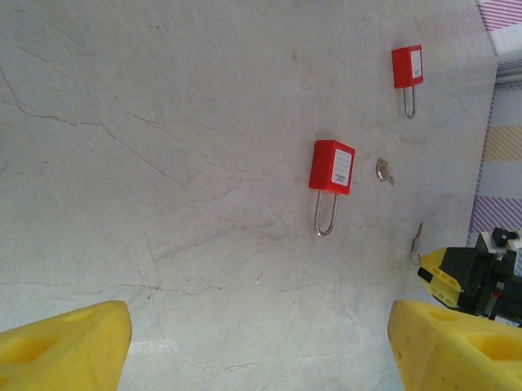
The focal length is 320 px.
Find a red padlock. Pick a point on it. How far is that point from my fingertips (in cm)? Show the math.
Where the fingertips would meet: pixel (259, 317), depth ≈ 9.3 cm
Red padlock: pixel (332, 164), depth ≈ 28.3 cm
Ahead = object depth - fingertip depth = 28.3 - 9.3 = 19.0 cm
Right of the fingertips ≈ 6.6 cm
Down from the fingertips ≈ -6.3 cm
Distance = sqrt(ahead^2 + right^2 + down^2) = sqrt(19.0^2 + 6.6^2 + (-6.3)^2) = 21.1 cm
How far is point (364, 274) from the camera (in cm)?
38.2
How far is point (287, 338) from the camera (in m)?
0.293
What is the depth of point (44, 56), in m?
0.151
